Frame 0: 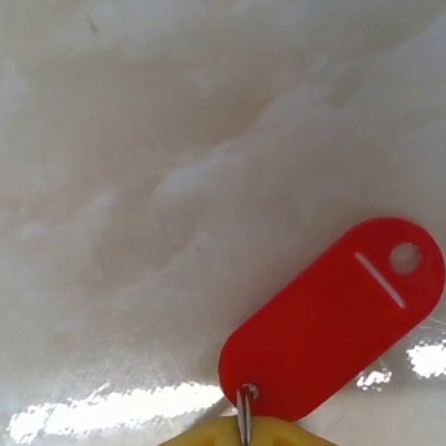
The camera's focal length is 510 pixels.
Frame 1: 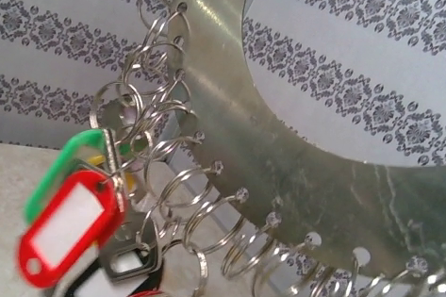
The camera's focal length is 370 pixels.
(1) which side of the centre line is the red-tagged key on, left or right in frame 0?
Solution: Right.
